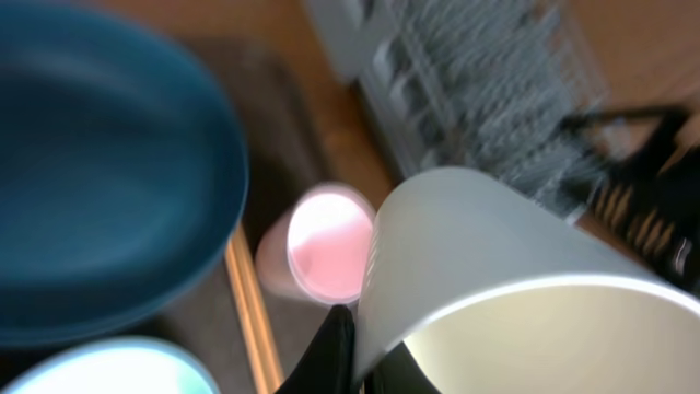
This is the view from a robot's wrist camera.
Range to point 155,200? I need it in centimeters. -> 26.0
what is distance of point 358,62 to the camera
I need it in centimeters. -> 38.3
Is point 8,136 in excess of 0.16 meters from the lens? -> Yes.
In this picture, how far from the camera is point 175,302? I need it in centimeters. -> 25.3
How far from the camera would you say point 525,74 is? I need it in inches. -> 25.1
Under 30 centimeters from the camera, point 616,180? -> Yes.
